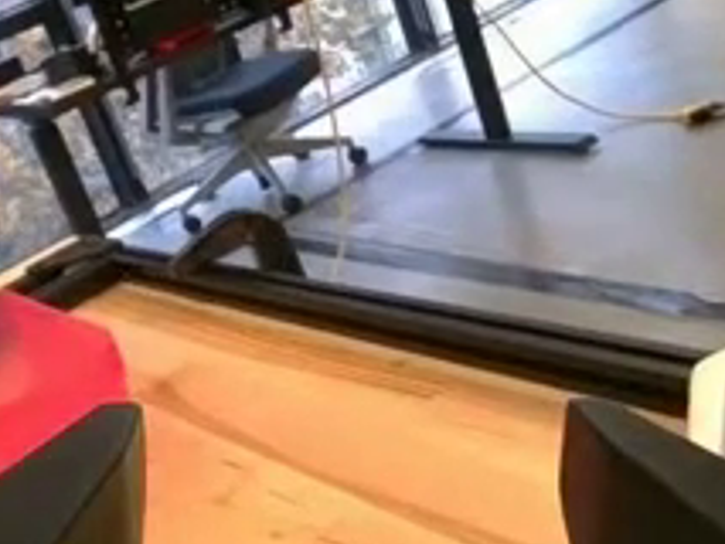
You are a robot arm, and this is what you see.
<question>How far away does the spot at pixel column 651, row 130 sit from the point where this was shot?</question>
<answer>3.617 m.</answer>
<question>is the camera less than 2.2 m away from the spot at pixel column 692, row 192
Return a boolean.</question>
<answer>False</answer>
